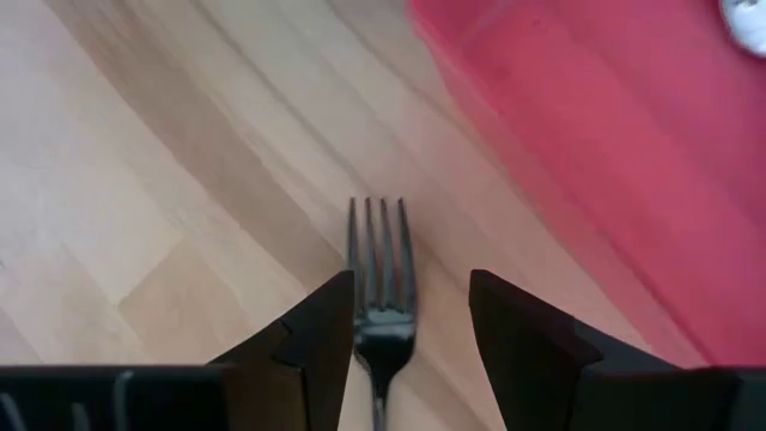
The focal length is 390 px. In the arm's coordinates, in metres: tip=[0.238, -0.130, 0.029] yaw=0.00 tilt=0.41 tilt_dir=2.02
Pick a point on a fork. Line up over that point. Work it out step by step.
Fork: at (384, 311)
Spot straight below the gripper: (427, 269)
Offset right in the picture ~ -0.015 m
Offset up in the picture ~ -0.016 m
Picture right, in the arm's axes = (cos(yaw), sin(yaw)) = (cos(0.00), sin(0.00)) = (1.000, 0.000)
Picture up, in the arm's axes = (-sin(yaw), cos(yaw)) = (0.000, 1.000)
Move = offset right * picture right + offset up * picture up = -0.015 * (1.000, 0.000) + (-0.016) * (0.000, 1.000) = (-0.015, -0.016) m
Target = tip + move = (0.238, -0.130) + (-0.015, -0.016) = (0.223, -0.146) m
Distance to move = sqrt((-0.015)**2 + (-0.016)**2) = 0.022 m
Lined up before moving (within 0.02 m)? 0.022 >= 0.02, so no
